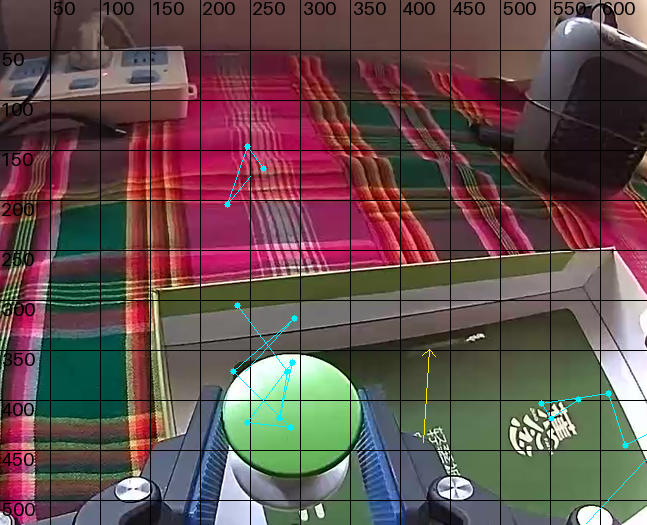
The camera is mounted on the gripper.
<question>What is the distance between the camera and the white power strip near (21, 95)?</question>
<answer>I'd say 24.8 centimetres.</answer>
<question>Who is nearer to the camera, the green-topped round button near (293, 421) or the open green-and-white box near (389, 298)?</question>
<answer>It looks like the green-topped round button is nearer.</answer>
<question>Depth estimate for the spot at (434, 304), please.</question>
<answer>20.9 centimetres, roughly.</answer>
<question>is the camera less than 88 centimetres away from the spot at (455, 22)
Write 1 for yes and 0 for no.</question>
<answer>1</answer>
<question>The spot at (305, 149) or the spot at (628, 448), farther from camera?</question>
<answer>Probably the spot at (305, 149).</answer>
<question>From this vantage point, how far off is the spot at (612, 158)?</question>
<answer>About 31.1 centimetres.</answer>
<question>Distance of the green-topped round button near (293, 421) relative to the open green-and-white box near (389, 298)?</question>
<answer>10.1 centimetres or so.</answer>
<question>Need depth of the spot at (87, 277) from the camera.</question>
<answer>I'd say 19.3 centimetres.</answer>
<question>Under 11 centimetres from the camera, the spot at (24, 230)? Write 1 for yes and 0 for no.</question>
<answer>0</answer>
